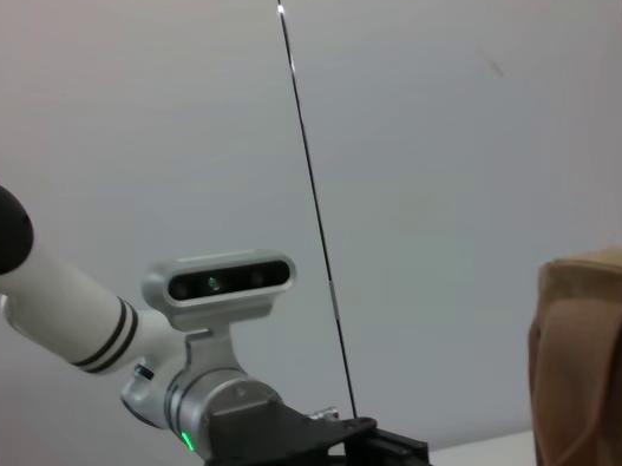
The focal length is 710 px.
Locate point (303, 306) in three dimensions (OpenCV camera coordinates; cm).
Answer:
(-0.8, 8.7, 84.2)

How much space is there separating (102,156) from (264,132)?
18.8 cm

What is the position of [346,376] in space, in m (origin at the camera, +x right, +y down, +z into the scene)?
(0.042, 0.171, 0.845)

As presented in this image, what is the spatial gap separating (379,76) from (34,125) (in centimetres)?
39.9

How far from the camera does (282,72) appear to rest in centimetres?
84.4

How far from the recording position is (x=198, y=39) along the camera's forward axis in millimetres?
840

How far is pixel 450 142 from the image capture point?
851 millimetres

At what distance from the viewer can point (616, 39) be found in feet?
2.825

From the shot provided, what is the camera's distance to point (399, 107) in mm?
848

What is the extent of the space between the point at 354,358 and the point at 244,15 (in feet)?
1.381

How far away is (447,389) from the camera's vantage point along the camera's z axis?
84.8 cm

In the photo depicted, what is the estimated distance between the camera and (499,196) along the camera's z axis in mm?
853

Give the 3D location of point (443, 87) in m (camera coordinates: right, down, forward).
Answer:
(0.157, -0.172, 0.851)

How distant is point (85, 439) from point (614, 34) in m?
0.780

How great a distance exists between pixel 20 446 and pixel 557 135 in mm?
720

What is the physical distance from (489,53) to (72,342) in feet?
1.966

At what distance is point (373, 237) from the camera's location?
0.846 meters

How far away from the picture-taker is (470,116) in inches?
33.54
